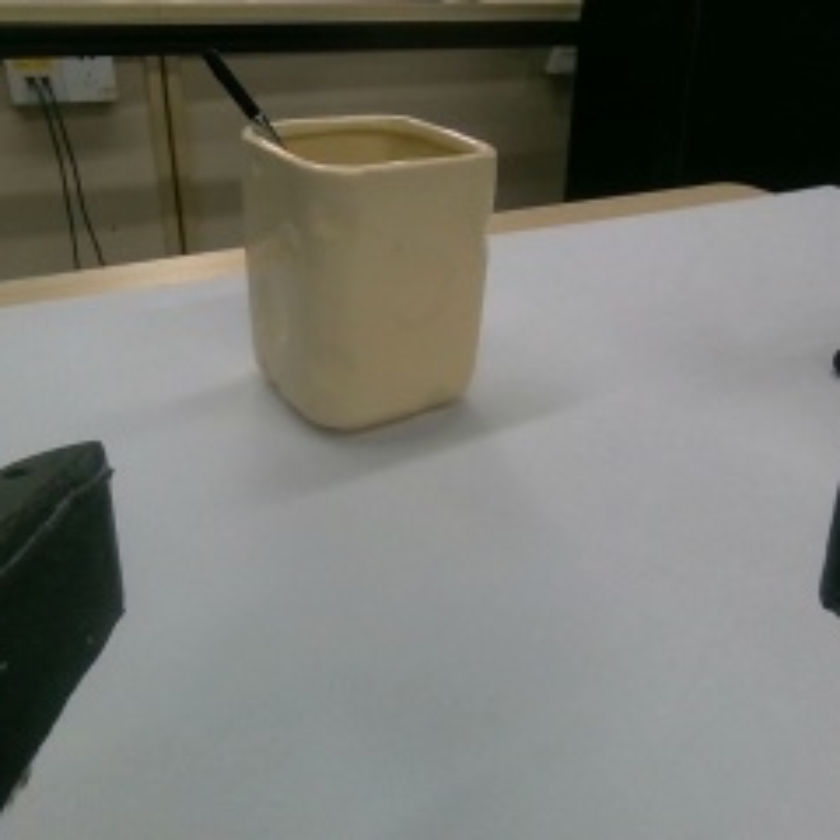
What's the cup's width, in cm? -> 9.4cm
How far back from the lens is the cup, in cm? -> 25.8cm
How long is it, the cup, in cm? -> 13.5cm
